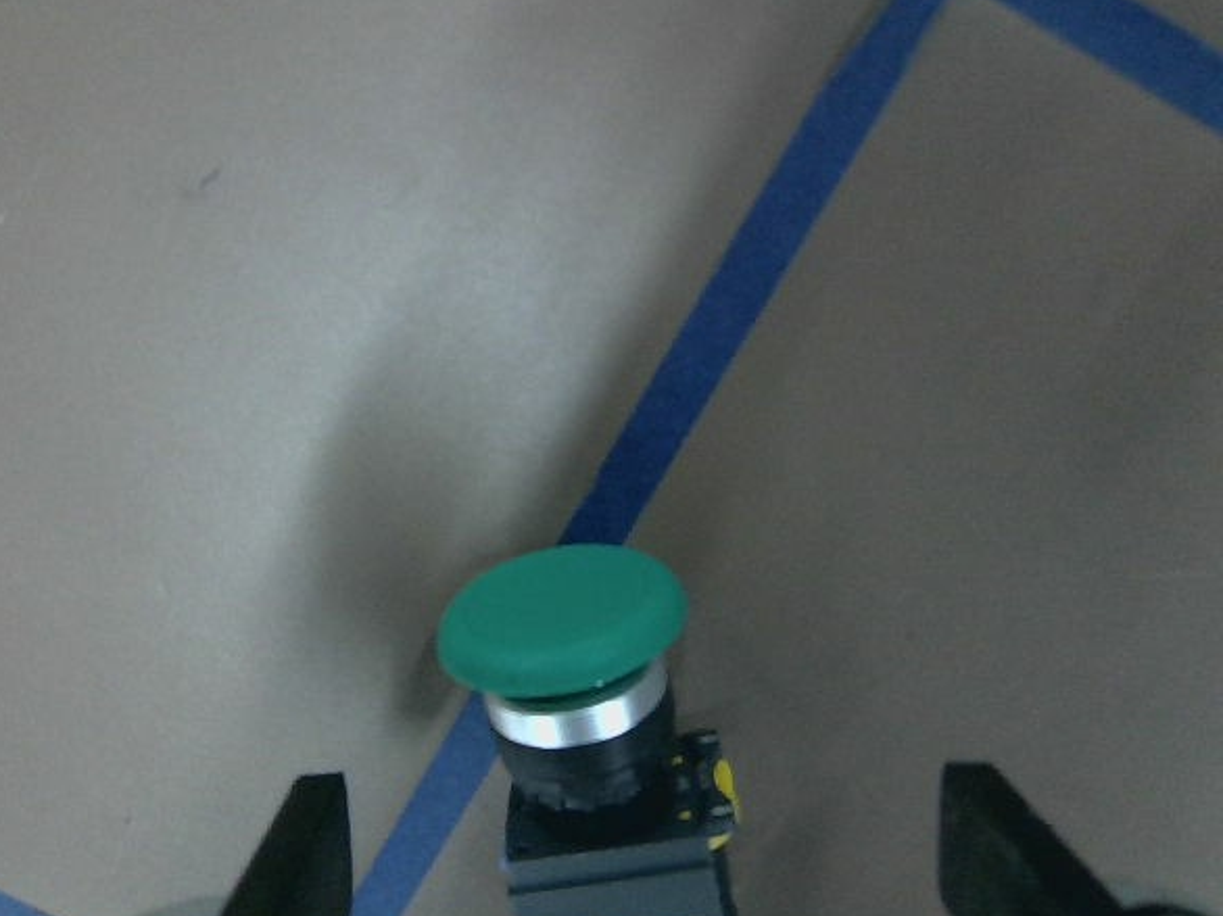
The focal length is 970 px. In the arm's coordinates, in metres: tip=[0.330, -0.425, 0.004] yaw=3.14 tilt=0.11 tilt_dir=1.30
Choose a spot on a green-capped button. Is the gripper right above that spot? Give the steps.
Green-capped button: pixel (566, 618)
Where the gripper would land: (636, 791)
Gap right in the image ≈ -0.011 m
Gap up in the image ≈ 0.034 m
Image right, in the arm's axes = (cos(yaw), sin(yaw)) = (cos(3.14), sin(3.14)) = (-1.000, 0.002)
Image up, in the arm's axes = (-sin(yaw), cos(yaw)) = (-0.002, -1.000)
Move = gap right × image right + gap up × image up = -0.011 × (-1.000, 0.002) + 0.034 × (-0.002, -1.000) = (0.011, -0.034) m
Goal = tip + move = (0.330, -0.425) + (0.011, -0.034) = (0.341, -0.459) m
Length of the move = √(0.011² + (-0.034)²) = 0.036 m
Lined up (within 0.02 m)? 0.036 ≥ 0.02, so no
